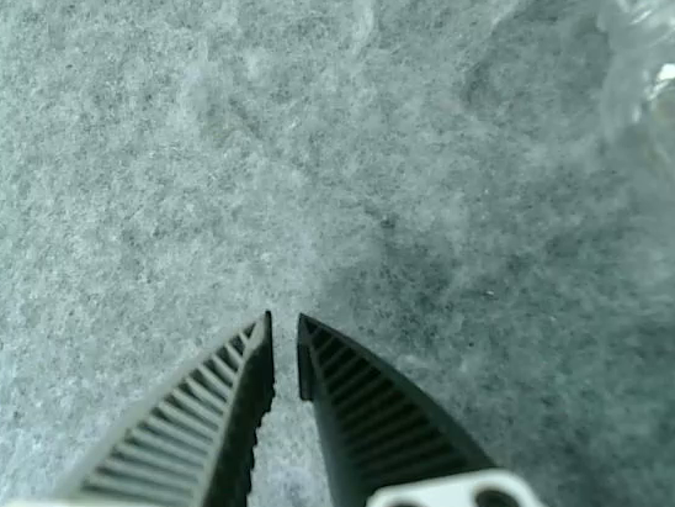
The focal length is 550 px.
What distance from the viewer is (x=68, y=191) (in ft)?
0.537

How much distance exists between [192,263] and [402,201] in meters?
0.059

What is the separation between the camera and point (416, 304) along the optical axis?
0.132m

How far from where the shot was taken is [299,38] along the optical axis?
0.493 feet

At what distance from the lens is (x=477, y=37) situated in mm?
137

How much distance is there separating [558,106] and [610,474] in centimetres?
8.0

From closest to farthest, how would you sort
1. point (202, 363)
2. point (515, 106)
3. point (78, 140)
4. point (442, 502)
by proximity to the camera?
point (442, 502) < point (202, 363) < point (515, 106) < point (78, 140)

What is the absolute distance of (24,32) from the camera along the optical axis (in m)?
0.177

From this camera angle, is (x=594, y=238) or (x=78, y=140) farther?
(x=78, y=140)

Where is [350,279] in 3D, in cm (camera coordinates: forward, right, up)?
(13.7, 0.3, -0.6)

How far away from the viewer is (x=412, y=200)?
0.445 ft

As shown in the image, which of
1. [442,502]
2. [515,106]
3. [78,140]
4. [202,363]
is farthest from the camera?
[78,140]

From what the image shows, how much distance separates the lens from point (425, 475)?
0.080 meters

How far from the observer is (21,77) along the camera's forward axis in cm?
17.5

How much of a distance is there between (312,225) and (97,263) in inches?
2.56

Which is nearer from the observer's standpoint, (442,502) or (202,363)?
(442,502)

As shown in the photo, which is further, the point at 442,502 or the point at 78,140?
the point at 78,140

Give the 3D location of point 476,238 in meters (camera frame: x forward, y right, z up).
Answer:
(0.131, 0.032, 0.003)

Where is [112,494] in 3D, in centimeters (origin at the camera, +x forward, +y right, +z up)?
(7.7, -3.1, -3.3)

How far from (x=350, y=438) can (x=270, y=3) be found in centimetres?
12.0

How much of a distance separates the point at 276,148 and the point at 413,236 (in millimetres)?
44

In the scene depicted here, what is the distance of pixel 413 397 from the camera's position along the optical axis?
0.314 ft

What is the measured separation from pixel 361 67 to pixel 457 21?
0.026 meters
